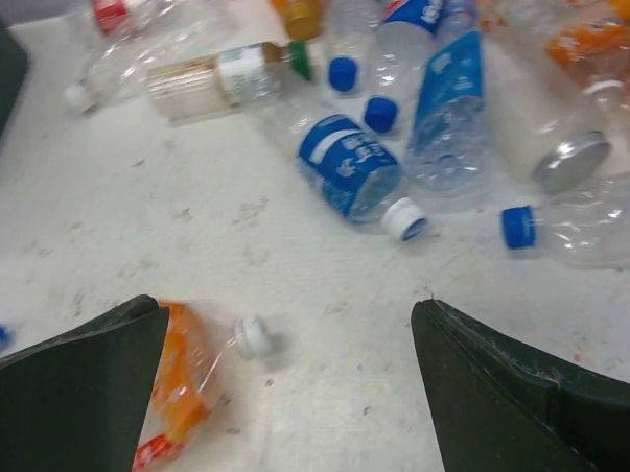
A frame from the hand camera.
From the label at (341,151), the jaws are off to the left as seen in the photo.
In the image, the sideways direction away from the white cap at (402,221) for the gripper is left.
